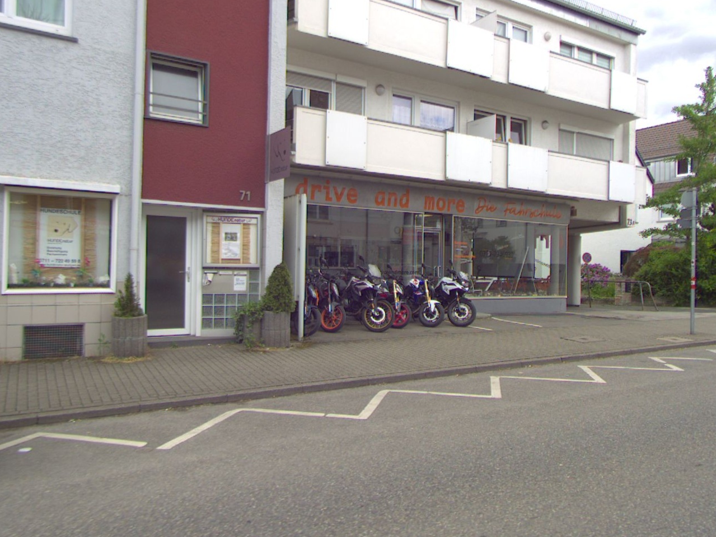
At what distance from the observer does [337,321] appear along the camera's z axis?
11.3m

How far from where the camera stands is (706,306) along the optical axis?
18.1m

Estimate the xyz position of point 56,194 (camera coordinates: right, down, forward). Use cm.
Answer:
(-454, -108, 806)

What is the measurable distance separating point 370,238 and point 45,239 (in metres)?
13.8

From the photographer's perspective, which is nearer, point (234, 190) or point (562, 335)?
point (234, 190)

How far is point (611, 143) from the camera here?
1940 cm

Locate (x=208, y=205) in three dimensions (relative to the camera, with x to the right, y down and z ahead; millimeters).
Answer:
(-2565, -1044, 9291)

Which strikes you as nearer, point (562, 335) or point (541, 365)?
point (541, 365)

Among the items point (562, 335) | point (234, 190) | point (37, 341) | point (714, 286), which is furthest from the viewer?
point (714, 286)

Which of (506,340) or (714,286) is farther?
(714,286)

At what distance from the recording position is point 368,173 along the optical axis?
13974mm

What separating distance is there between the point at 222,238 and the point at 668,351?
8.18 metres

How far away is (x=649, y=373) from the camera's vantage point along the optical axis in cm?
806

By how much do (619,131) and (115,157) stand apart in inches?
683

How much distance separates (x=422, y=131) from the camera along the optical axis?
13413 millimetres

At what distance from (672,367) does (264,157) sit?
7195mm

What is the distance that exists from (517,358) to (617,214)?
12540mm

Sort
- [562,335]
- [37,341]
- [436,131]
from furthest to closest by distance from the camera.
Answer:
[436,131], [562,335], [37,341]

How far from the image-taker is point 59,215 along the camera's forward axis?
26.4 ft

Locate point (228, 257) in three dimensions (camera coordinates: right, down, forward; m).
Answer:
(-2.27, -0.19, 9.56)

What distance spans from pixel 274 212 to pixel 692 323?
1078cm

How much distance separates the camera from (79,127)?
7923 millimetres

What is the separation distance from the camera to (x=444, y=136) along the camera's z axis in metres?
13.7
